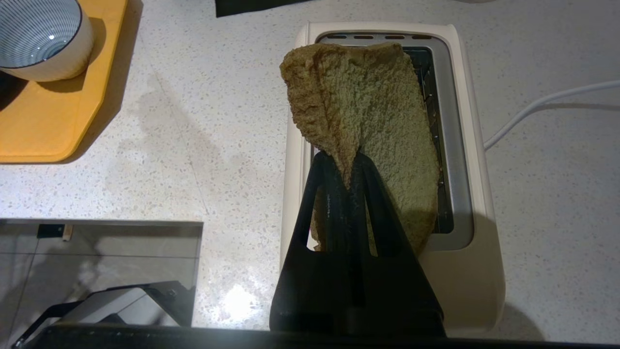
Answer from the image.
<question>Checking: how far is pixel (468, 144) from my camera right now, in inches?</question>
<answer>Around 7.8 inches</answer>
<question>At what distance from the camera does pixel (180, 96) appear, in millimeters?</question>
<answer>Around 406 millimeters</answer>
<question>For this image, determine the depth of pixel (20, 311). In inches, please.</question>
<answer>Around 44.8 inches</answer>
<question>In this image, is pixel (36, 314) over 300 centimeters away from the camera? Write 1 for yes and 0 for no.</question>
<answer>0</answer>
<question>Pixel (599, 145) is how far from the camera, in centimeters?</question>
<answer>Around 38.3 centimeters</answer>
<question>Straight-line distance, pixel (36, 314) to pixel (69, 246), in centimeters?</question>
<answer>Around 25.1 centimeters</answer>
